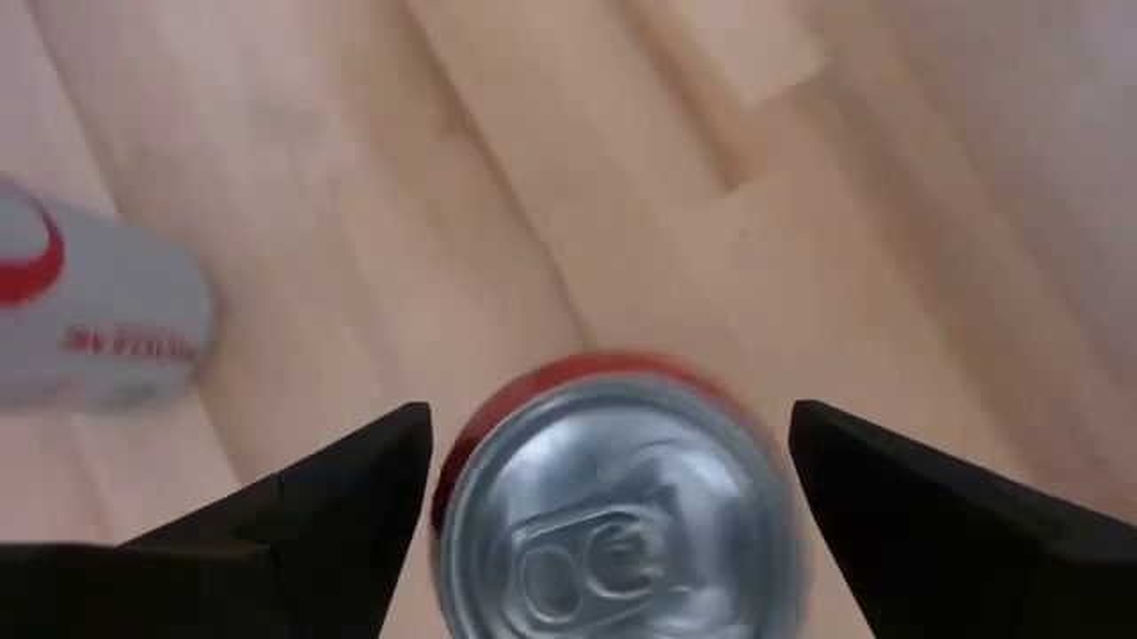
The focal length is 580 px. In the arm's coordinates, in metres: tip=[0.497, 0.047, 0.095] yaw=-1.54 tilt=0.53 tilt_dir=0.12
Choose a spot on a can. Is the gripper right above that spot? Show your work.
Can: pixel (103, 291)
Going straight down, the gripper lands at: (620, 421)
Gap right in the image ≈ -0.141 m
Gap up in the image ≈ 0.034 m
Image right, in the arm's axes = (cos(yaw), sin(yaw)) = (cos(-1.54), sin(-1.54)) = (0.031, -1.000)
Image up, in the arm's axes = (-sin(yaw), cos(yaw)) = (1.000, 0.031)
Move = gap right × image right + gap up × image up = -0.141 × (0.031, -1.000) + 0.034 × (1.000, 0.031) = (0.030, 0.142) m
Goal = tip + move = (0.497, 0.047) + (0.030, 0.142) = (0.527, 0.189) m
Distance to move = √(0.030² + 0.142²) = 0.145 m
Lined up (within 0.02 m)? 0.145 ≥ 0.02, so no
